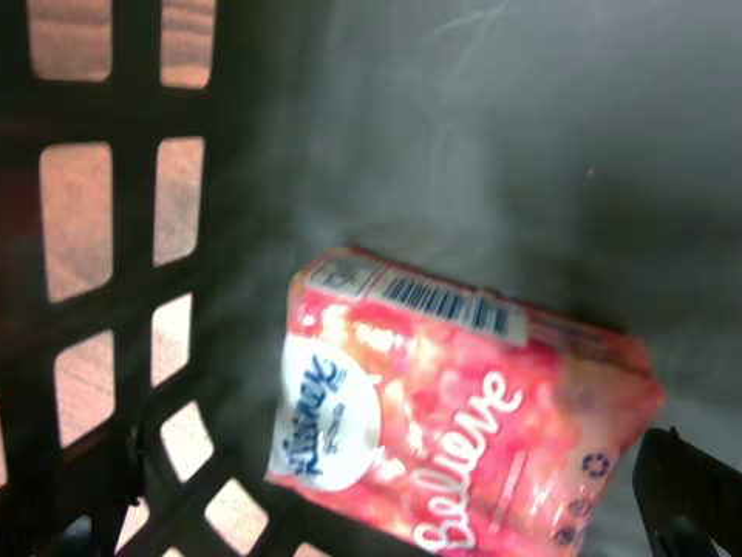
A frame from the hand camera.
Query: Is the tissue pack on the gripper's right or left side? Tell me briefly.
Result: Should be right.
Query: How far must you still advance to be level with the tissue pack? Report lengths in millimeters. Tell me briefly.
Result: 5 millimeters more.
